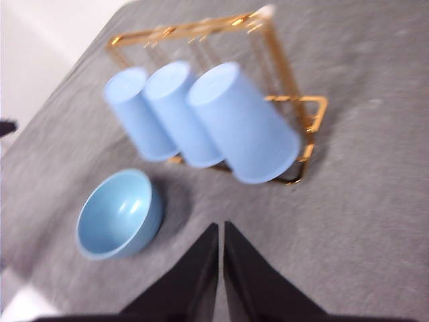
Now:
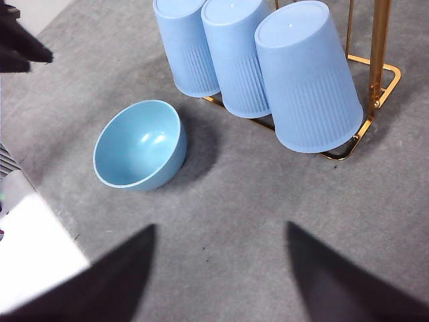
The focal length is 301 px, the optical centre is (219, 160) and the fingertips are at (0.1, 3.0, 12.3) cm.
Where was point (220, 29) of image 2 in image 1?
[162, 100]
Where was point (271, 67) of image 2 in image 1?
[208, 119]
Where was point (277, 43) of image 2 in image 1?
[206, 100]
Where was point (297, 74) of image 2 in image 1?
[230, 119]
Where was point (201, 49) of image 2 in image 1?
[154, 120]
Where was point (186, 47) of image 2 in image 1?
[140, 120]
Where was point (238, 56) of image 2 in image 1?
[184, 118]
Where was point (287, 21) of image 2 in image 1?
[210, 82]
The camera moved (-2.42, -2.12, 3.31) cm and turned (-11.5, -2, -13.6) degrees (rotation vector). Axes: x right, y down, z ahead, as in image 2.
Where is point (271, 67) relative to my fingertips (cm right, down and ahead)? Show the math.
In image 1: (208, 119)
Lens distortion: small
Corrected for the turn = (208, 119) rotated by (11.5, 2, 13.6) degrees = (236, 55)
Shift in x = 236 − 271 = -35 px
Pixels from centre = 236 − 219 = 17 px
Depth = (focal length × move right − pixels from centre × move ahead) ÷ shift = (301 × (-2.42) − 17 × 3.31) ÷ (-35) = (-728.42 − 56.27) ÷ (-35) = -784.69 ÷ (-35) = 22.4 cm
Right of the camera = (x − centre x) × depth ÷ focal length = (271 − 219) × 22.4 ÷ 301 = 3.9 cm
Down from the camera = (y − centre y) × depth ÷ focal length = (67 − 160) × 22.4 ÷ 301 = -6.9 cm
Offset = (right, down, depth) − fingertips = (3.9, -6.9, 22.4) − (0.1, 3.0, 12.3) = (3.8, -9.9, 10.1) cm
Between the fingers? no
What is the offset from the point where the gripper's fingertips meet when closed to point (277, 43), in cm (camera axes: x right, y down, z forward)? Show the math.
In image 1: (206, 100)
Lens distortion: small
Corrected for the turn = (206, 100) rotated by (11.5, 2, 13.6) degrees = (239, 34)
Shift in x = 239 − 277 = -38 px
Pixels from centre = 239 − 219 = 20 px
Depth = (focal length × move right − pixels from centre × move ahead) ÷ shift = (301 × (-2.42) − 20 × 3.31) ÷ (-38) = (-728.42 − 66.2) ÷ (-38) = -794.62 ÷ (-38) = 20.9 cm
Right of the camera = (x − centre x) × depth ÷ focal length = (277 − 219) × 20.9 ÷ 301 = 4.0 cm
Down from the camera = (y − centre y) × depth ÷ focal length = (43 − 160) × 20.9 ÷ 301 = -8.1 cm
Offset = (right, down, depth) − fingertips = (4.0, -8.1, 20.9) − (0.1, 3.0, 12.3) = (3.9, -11.1, 8.6) cm
Between the fingers? no
